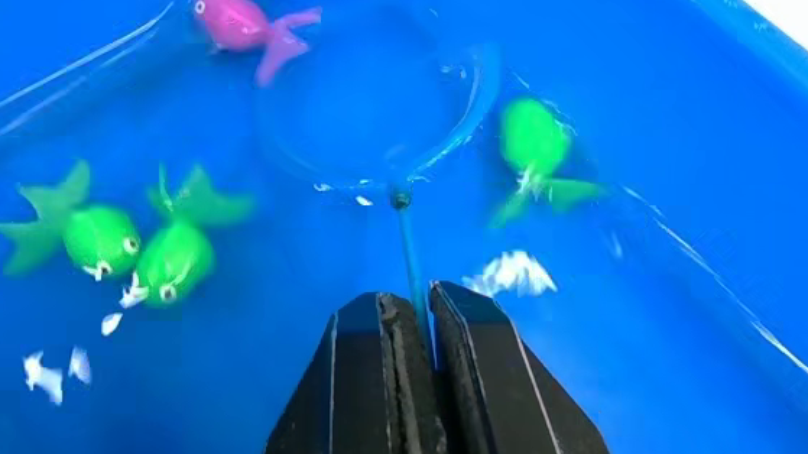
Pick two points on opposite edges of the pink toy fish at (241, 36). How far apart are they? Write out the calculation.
True size ≈ 3.1 cm
Endpoints: (204, 28), (305, 50)
Apparent size = √((305 − 204)² + (50 − 28)²) = 103 px
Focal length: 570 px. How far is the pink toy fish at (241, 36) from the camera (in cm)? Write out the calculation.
Depth = focal length × true size / apparent size = 570 × 3.1 / 103 = 17.2 cm
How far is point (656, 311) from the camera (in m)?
0.14
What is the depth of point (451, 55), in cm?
16.4
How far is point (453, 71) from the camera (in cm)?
16.3
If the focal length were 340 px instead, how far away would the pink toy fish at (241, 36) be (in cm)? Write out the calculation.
Depth = focal length × true size / apparent size = 340 × 3.1 / 103 = 10.2 cm
